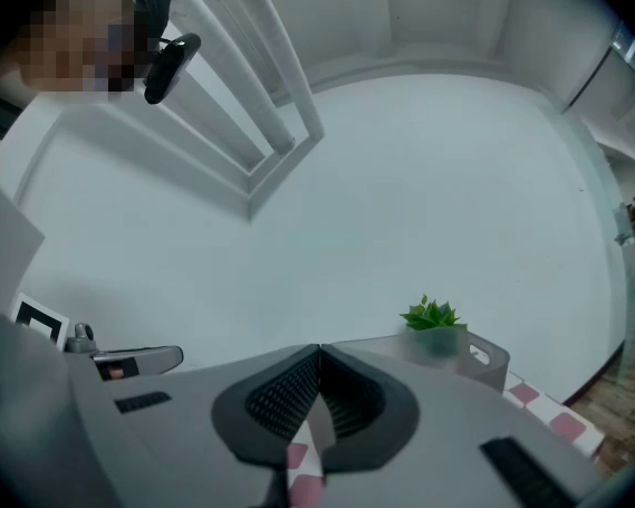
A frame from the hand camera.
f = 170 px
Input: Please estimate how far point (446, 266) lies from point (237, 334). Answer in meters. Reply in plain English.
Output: The Euclidean distance from point (446, 266) to point (237, 334) measures 0.91 m.
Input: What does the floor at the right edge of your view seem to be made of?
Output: It looks like wood, or a wood-patterned covering.
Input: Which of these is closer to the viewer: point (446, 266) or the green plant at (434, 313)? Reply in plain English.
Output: In this photo, of point (446, 266) and the green plant at (434, 313), the one closer to the camera is the green plant at (434, 313).
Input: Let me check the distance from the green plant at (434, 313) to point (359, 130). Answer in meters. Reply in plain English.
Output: From the green plant at (434, 313) to point (359, 130) it is 0.94 m.
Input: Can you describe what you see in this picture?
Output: A wide-angle view looks past grey gripper parts at a mostly white room, with a green plant by a translucent container, a pink-and-white checked surface, and a partly visible person with a blurred-out face at the top left.
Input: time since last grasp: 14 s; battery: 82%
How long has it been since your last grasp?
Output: It has been 14 seconds since my last grasp.
